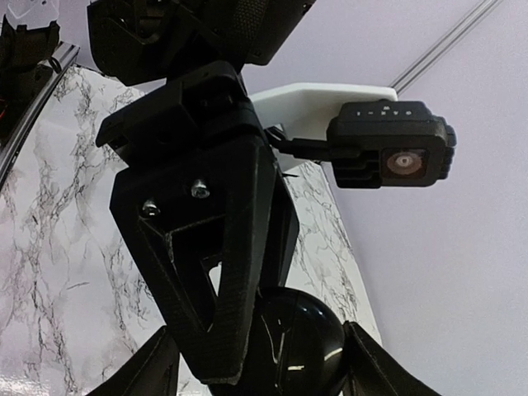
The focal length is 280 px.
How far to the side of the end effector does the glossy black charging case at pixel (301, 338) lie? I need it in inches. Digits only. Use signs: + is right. +0.5
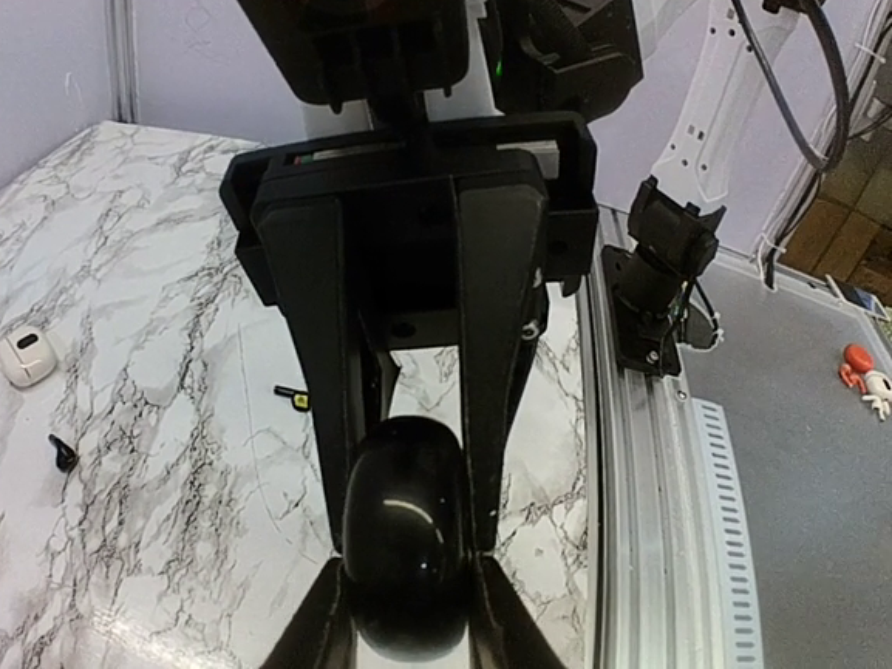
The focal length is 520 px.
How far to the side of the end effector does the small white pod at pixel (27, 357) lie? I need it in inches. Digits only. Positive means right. -11.5
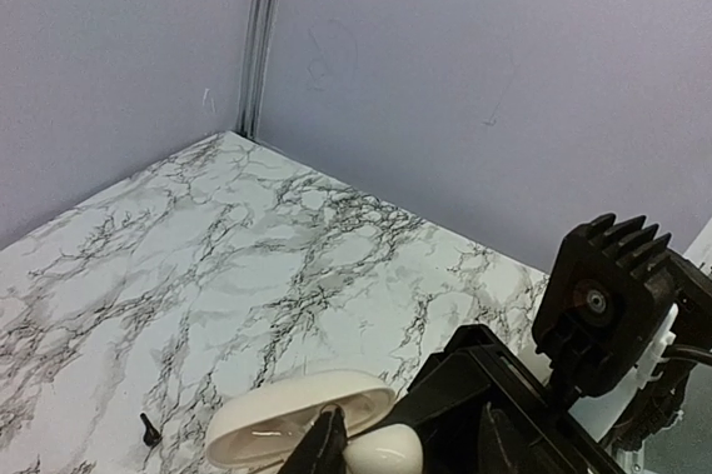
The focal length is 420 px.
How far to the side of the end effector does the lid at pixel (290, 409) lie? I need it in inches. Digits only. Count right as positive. -1.1
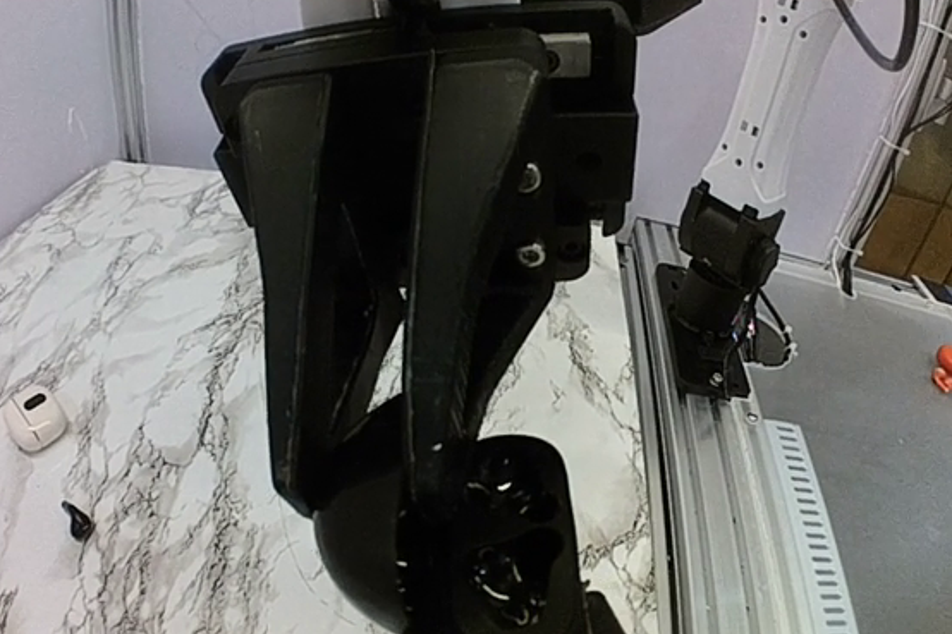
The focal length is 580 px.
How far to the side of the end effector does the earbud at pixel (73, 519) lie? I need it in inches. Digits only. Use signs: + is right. -10.6
